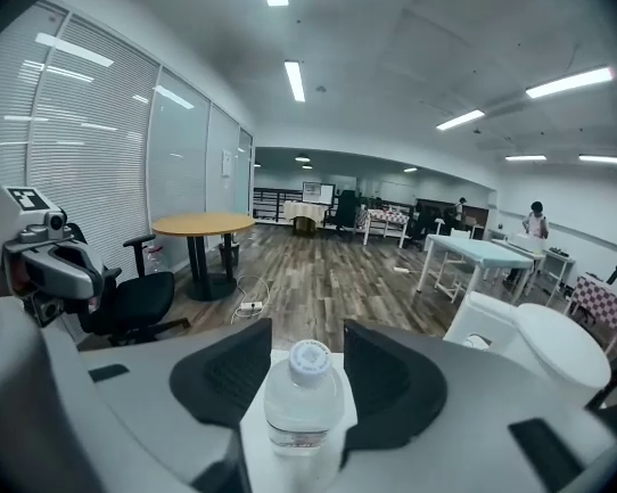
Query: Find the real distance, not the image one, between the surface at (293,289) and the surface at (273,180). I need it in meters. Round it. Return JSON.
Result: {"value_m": 4.2}
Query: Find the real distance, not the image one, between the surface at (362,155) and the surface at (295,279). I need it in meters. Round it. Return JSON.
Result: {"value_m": 3.7}
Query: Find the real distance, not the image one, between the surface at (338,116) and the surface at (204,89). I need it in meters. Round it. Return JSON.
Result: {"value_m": 3.2}
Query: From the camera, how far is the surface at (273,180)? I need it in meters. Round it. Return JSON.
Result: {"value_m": 5.2}
